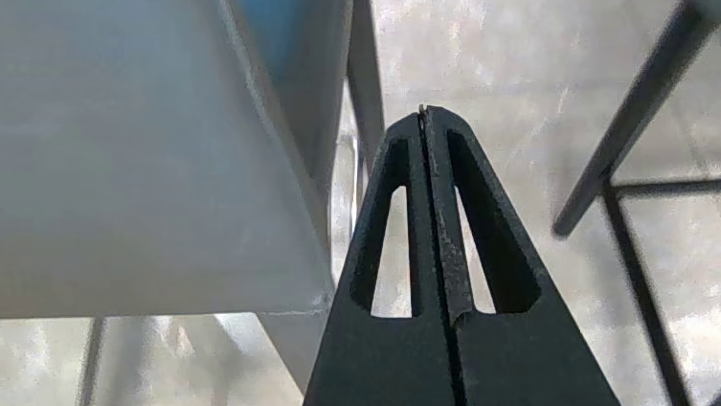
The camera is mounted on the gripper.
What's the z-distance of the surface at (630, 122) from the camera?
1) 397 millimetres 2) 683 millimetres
2
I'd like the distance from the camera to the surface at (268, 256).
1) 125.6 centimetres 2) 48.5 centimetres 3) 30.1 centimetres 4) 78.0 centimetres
3
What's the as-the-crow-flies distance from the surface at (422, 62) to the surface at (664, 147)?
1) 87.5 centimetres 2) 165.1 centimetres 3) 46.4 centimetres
3
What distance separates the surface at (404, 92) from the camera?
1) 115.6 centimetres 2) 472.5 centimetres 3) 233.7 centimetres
1
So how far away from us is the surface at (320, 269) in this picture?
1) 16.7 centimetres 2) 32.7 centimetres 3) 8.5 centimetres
2
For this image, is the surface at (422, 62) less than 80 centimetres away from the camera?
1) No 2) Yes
1
